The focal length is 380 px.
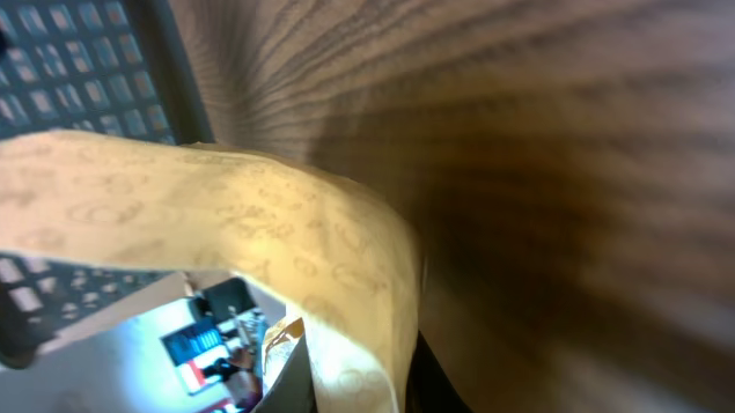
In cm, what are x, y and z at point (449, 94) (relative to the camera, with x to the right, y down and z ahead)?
(1.9, -2.6, 8.6)

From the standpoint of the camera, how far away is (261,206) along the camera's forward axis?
2.80 inches

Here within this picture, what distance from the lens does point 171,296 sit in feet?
2.658

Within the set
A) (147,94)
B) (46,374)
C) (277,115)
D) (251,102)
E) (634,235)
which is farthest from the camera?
(46,374)

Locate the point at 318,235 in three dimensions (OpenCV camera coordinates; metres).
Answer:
(-0.009, 0.005, 0.070)

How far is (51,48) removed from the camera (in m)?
0.352

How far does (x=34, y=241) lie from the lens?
0.061m

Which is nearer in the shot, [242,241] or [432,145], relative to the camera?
[242,241]

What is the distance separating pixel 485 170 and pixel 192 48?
36.4 cm

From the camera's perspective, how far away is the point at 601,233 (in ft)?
0.218

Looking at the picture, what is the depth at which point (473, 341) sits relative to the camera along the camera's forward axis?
0.114 metres

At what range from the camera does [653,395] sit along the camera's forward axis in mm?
69

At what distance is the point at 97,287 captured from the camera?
1.523 feet

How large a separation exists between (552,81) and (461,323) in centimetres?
7.8

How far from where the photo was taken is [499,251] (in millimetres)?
90

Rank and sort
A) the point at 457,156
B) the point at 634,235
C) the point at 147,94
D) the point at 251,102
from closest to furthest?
1. the point at 634,235
2. the point at 457,156
3. the point at 251,102
4. the point at 147,94

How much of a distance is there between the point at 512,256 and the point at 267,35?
148 millimetres

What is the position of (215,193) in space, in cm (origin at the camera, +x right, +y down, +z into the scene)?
(-2.9, -0.2, 7.1)

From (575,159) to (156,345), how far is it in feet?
10.878

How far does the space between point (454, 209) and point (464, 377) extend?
0.207ft

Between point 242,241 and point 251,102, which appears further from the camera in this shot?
point 251,102

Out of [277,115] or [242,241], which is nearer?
[242,241]

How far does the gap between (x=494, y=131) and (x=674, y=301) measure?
0.043m
